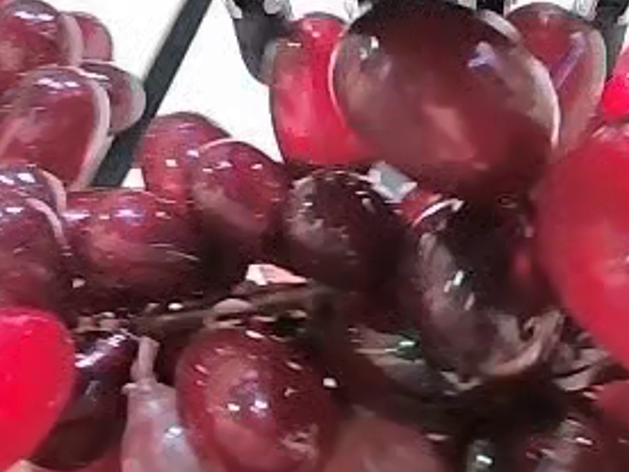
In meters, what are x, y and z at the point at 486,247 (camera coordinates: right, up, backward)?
(0.027, -0.002, -0.109)

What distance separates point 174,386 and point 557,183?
83 mm

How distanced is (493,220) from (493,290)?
0.037 ft

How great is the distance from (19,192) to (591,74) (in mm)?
114

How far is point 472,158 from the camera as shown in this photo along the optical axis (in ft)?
0.337

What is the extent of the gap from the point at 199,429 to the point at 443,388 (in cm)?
4.4

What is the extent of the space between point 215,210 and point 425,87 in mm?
56

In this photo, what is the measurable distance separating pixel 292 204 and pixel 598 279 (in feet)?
0.197

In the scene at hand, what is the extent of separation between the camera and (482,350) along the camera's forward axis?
11.0 cm

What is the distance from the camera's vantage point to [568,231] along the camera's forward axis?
0.317 ft

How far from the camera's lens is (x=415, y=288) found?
0.115 meters

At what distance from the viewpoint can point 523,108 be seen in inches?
4.02

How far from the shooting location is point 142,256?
0.144m

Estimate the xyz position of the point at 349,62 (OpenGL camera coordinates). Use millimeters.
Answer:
(5, 26, -109)

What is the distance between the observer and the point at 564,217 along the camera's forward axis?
3.83 inches

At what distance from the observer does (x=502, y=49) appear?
0.102m

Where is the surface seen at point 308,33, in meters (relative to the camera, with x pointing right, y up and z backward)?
(-0.001, 0.041, -0.150)

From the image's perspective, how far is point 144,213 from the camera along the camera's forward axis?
0.478 feet
